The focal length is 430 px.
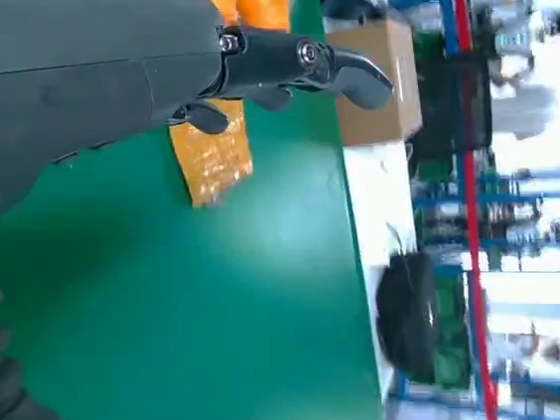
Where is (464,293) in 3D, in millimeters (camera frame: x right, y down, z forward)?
(1116, 506, 2612)

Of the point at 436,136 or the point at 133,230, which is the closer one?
the point at 133,230

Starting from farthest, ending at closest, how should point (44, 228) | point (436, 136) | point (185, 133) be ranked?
1. point (436, 136)
2. point (185, 133)
3. point (44, 228)

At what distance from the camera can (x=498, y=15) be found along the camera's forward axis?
11.121 feet

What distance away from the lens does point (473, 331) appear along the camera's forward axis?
265.5 centimetres

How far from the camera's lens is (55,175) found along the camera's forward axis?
11.83 inches

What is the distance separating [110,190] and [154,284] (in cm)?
9.4

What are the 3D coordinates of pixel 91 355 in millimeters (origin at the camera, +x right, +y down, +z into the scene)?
(-142, 110, 321)

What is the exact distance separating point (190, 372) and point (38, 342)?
172mm

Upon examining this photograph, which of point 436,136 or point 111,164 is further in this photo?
point 436,136

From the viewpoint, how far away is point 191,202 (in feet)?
1.416

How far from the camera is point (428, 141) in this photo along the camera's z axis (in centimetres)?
197.0

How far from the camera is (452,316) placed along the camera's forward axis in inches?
103.45

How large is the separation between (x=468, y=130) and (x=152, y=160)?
1.814 m

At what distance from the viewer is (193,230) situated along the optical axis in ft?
1.420

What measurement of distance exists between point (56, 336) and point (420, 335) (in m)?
0.872

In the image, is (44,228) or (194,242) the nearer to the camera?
(44,228)

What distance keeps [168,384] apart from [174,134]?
23.2 cm

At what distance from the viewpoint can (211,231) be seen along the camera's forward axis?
0.462 meters

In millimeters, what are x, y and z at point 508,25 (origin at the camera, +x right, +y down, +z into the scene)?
(1810, -1463, 3396)

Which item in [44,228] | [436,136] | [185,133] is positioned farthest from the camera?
[436,136]

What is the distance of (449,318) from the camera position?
8.644 feet

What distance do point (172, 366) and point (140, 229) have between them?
134mm
